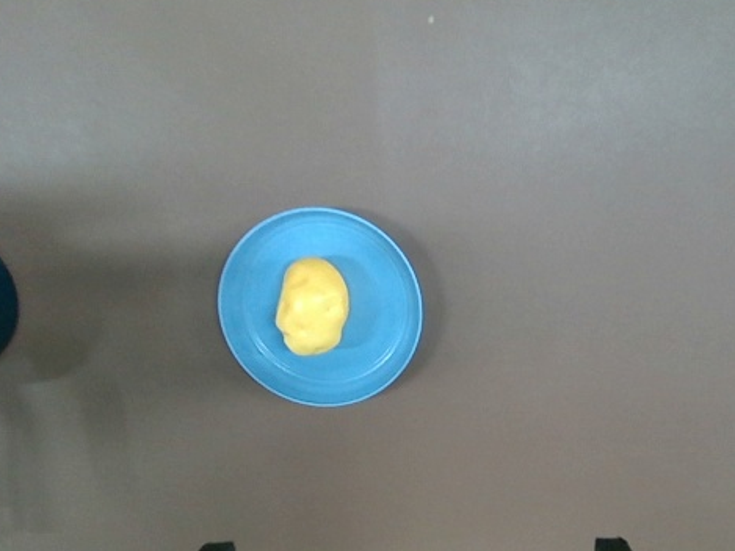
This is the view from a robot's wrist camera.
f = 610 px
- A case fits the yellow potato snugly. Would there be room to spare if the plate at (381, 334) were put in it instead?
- no
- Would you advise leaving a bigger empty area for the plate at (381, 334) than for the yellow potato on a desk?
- yes
